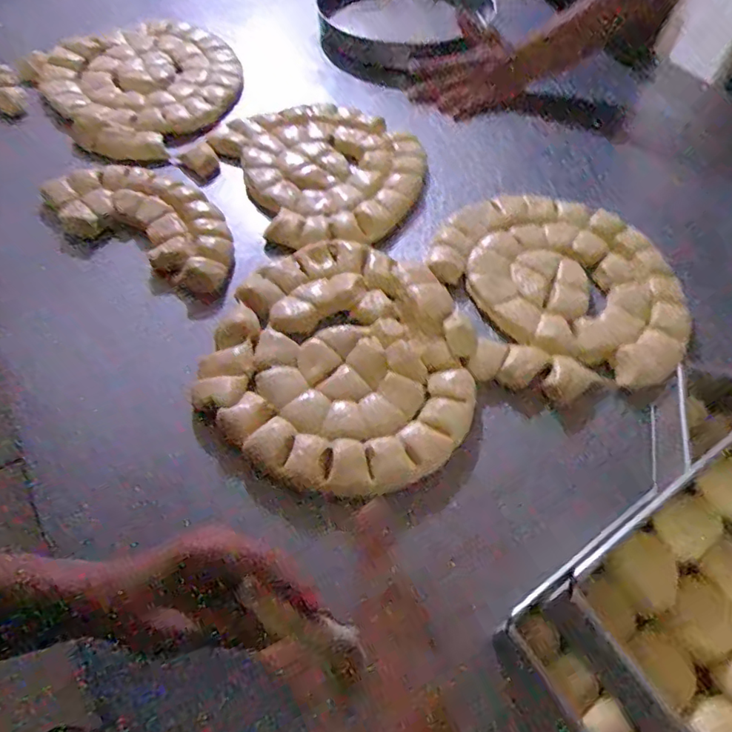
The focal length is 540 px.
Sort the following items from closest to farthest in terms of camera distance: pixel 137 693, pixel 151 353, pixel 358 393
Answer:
pixel 137 693 → pixel 358 393 → pixel 151 353

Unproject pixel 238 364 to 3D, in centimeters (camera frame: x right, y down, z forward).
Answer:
(-12.9, -0.2, 54.4)

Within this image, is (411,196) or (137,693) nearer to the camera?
(137,693)

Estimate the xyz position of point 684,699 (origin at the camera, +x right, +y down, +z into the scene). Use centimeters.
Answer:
(16.9, 17.7, 28.5)

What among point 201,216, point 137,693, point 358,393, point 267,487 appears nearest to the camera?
point 137,693

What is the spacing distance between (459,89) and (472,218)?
0.288 metres

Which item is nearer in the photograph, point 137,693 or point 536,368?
point 137,693

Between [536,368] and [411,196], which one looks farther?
[411,196]

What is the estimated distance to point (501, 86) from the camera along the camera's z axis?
0.842 metres

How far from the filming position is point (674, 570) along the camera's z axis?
0.324 m

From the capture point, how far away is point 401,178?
72.3cm

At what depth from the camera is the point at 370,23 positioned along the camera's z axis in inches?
42.19

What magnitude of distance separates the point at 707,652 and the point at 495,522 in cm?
20.1

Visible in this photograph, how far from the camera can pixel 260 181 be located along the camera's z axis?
2.358ft

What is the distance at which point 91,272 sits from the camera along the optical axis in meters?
0.637

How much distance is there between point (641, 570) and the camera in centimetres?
32.2

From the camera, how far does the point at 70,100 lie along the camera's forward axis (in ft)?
2.704

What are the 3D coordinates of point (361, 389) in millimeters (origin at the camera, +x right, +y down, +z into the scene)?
(-5, 23, 534)

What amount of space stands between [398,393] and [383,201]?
288 millimetres

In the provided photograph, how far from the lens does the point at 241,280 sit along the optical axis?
2.039ft

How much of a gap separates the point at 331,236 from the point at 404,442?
0.958 feet

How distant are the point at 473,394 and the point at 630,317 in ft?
0.707

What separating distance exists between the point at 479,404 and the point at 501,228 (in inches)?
10.43
